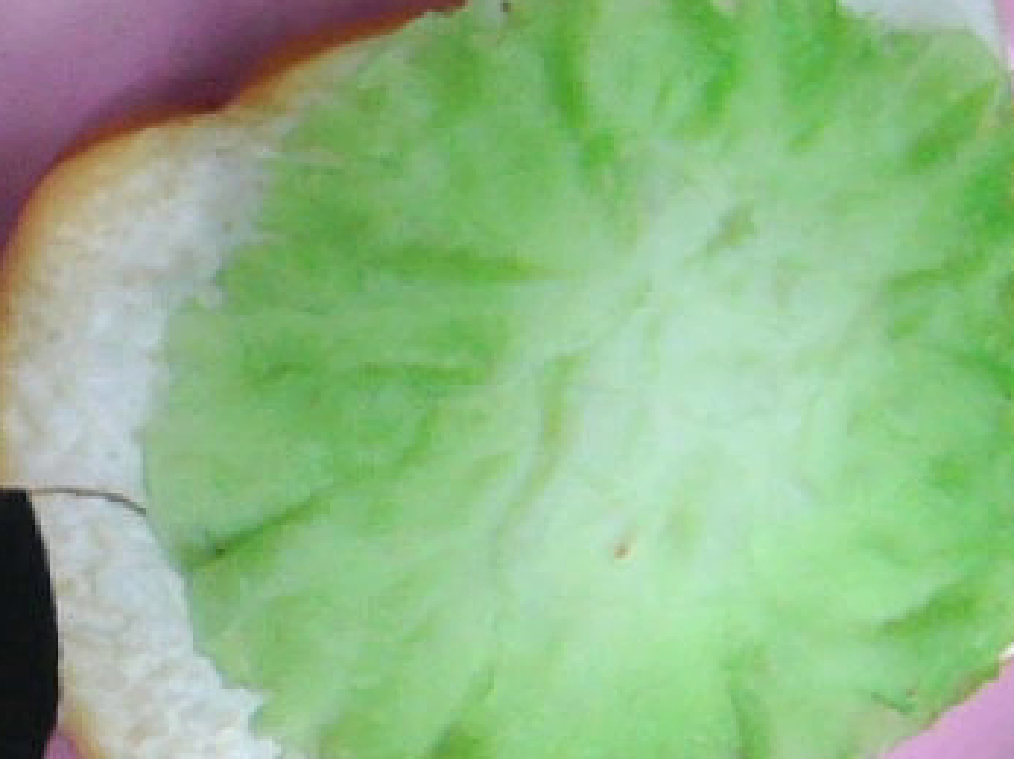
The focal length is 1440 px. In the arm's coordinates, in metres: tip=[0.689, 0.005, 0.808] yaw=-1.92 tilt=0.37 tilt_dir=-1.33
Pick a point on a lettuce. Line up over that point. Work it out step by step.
Lettuce: at (609, 474)
Going straight down, the gripper lands at: (488, 407)
Gap right in the picture: about 0.014 m
Gap up in the picture: about -0.010 m
Picture right, in the arm's axes = (cos(yaw), sin(yaw)) = (cos(-1.92), sin(-1.92)) = (-0.342, -0.940)
Picture up, in the arm's axes = (-sin(yaw), cos(yaw)) = (0.940, -0.342)
Move = gap right * picture right + gap up * picture up = 0.014 * (-0.342, -0.940) + (-0.010) * (0.940, -0.342) = (-0.014, -0.010) m
Goal = tip + move = (0.689, 0.005) + (-0.014, -0.010) = (0.675, -0.005) m
Distance to move = sqrt((-0.014)^2 + (-0.010)^2) = 0.017 m
Lined up to begin with (within 0.02 m)? 0.017 < 0.02, so yes
